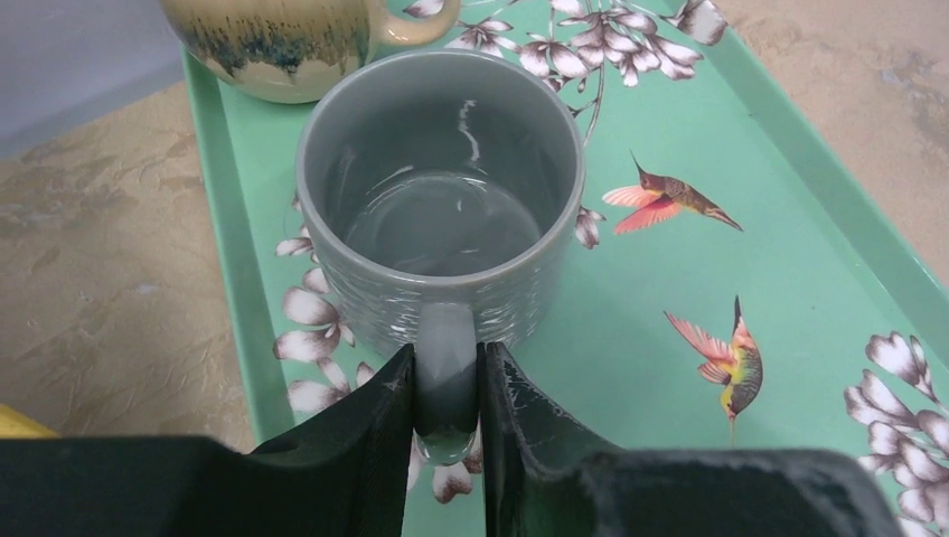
Prompt: Gripper's trailing side when heading for the beige mug at (281, 47), camera view: left or right?
Response: Right.

Prompt: Scanning the camera image from right to left, does the beige mug at (281, 47) show up later than the gripper?
Response: Yes.

Prompt: From the middle of the image, which direction, left or right, should a sideways sweep go so that it meets the tray at (799, 252) on its way to the border?
Response: Right.

Prompt: Moving the tray at (799, 252) the greatest distance sideways to touch a side border, which border, left or right, would it touch?
Response: Left.

